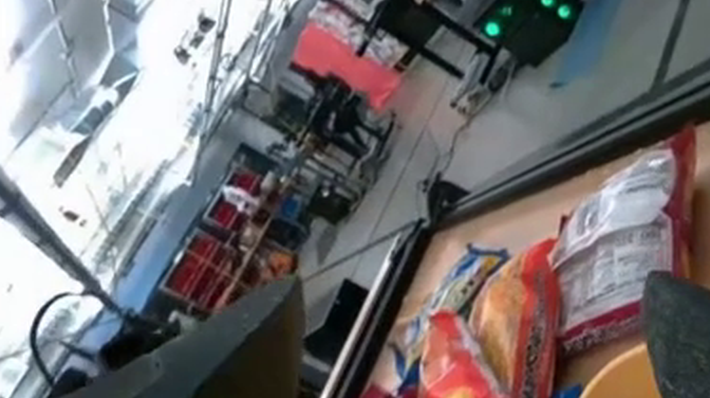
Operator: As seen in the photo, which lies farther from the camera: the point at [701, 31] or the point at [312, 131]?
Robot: the point at [312, 131]
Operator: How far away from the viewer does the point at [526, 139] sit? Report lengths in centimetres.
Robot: 325 centimetres
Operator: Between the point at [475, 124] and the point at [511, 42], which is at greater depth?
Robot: the point at [475, 124]
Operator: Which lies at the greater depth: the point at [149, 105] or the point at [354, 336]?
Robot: the point at [149, 105]
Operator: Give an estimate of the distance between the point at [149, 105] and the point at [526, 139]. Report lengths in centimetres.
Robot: 296 centimetres
